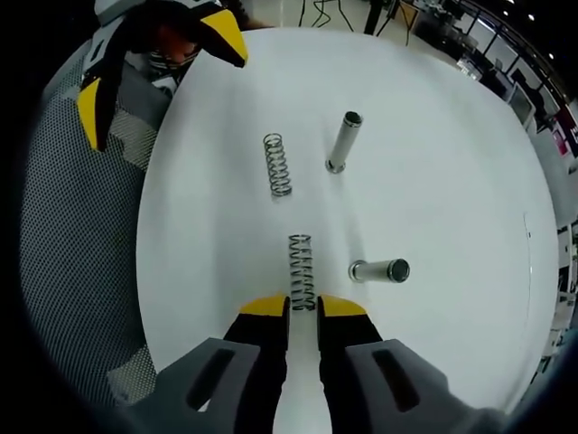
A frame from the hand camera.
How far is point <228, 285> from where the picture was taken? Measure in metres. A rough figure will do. About 0.12 metres
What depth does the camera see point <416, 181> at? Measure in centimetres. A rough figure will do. About 15 centimetres
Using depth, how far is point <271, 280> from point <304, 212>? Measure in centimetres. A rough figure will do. About 5 centimetres
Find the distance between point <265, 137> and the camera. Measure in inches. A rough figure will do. About 6 inches
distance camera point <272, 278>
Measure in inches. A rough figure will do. About 5 inches
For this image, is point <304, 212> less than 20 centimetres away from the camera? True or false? True
